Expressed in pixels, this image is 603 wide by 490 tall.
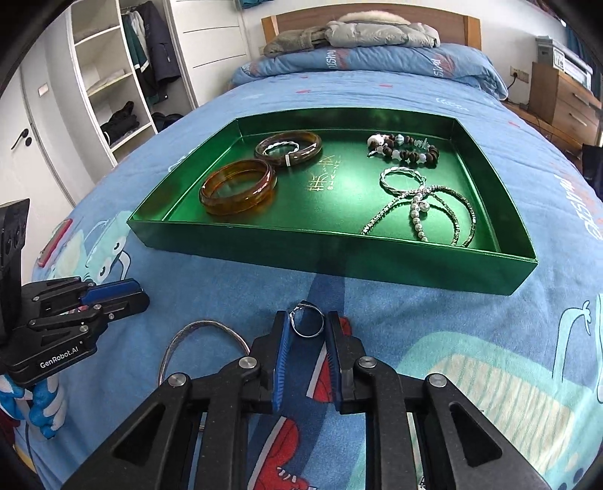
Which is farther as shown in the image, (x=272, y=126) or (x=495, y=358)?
(x=272, y=126)

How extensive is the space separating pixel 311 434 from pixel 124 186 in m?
0.481

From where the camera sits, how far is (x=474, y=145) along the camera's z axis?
0.159 m

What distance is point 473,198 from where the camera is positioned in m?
0.157

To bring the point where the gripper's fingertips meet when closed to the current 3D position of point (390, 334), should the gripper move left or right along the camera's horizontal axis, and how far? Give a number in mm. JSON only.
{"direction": "right", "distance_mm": 41}

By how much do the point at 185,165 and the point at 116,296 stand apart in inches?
6.19

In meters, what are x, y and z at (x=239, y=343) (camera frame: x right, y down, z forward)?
(-0.037, 0.048, 0.119)

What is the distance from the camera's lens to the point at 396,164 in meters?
0.199

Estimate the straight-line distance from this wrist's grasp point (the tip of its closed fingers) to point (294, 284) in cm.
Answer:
2.3

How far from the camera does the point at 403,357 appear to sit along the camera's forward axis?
0.100m

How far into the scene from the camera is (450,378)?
0.287ft

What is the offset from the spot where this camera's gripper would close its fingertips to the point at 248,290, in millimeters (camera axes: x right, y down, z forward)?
(-37, -17, 9)

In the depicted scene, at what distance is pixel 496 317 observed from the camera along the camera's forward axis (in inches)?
3.86

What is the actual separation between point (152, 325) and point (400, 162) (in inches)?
10.08

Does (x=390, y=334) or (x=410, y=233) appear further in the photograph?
(x=410, y=233)

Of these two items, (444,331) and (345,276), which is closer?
(444,331)

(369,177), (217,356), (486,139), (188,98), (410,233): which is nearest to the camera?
(217,356)

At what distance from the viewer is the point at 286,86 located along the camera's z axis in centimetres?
62.5

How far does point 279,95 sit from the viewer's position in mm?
512

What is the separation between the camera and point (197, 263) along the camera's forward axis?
0.160 metres

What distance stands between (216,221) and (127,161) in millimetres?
581

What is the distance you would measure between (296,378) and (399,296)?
0.070m

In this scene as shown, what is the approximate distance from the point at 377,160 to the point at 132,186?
0.391 meters

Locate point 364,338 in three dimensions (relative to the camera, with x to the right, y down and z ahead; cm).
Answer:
(2.9, 4.1, 10.9)

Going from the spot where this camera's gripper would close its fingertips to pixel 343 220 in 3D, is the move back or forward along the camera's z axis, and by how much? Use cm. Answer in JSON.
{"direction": "forward", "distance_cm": 3.2}

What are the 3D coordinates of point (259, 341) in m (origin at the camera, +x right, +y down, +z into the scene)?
(-0.020, 0.036, 0.094)

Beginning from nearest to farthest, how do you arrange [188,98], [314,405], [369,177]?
[314,405], [369,177], [188,98]
